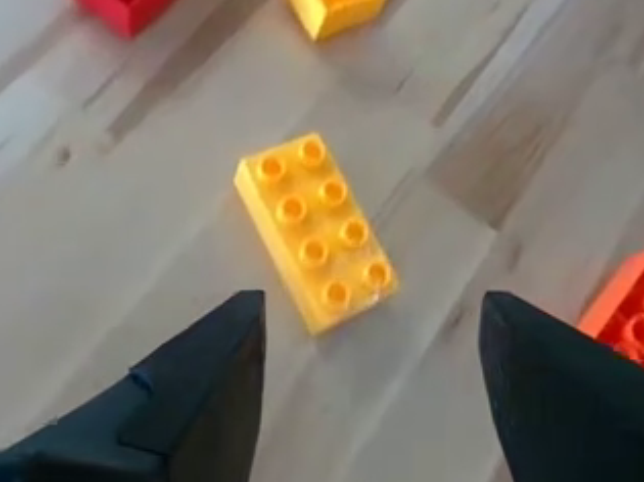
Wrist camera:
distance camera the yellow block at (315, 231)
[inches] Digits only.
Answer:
9.0
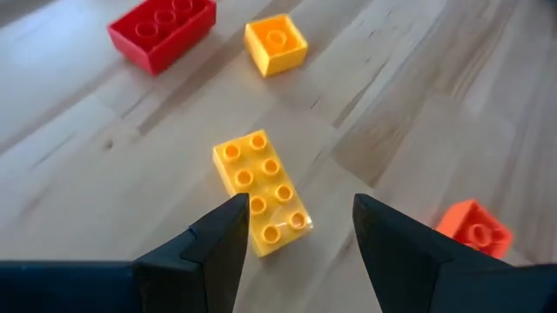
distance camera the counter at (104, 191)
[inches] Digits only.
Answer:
6.1
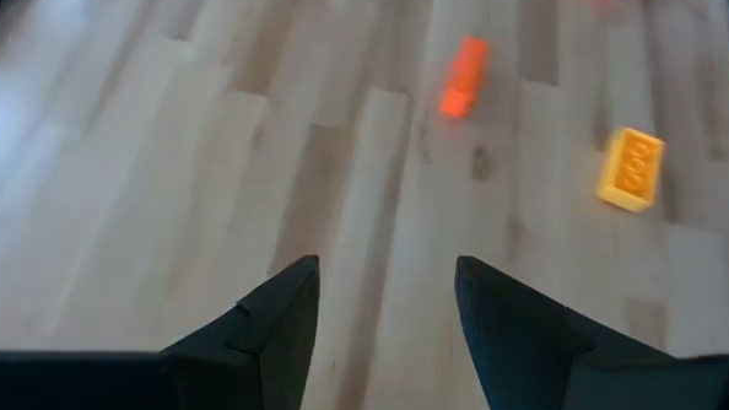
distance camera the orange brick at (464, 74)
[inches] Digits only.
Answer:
13.4
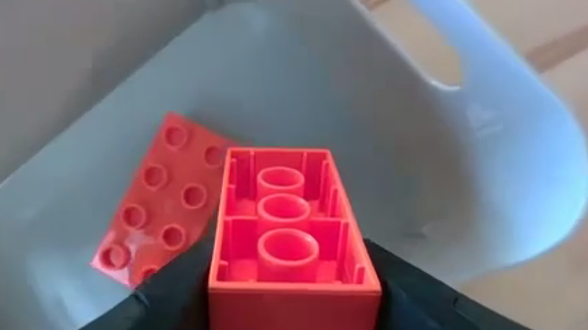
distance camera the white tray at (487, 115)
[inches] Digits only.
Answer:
4.8
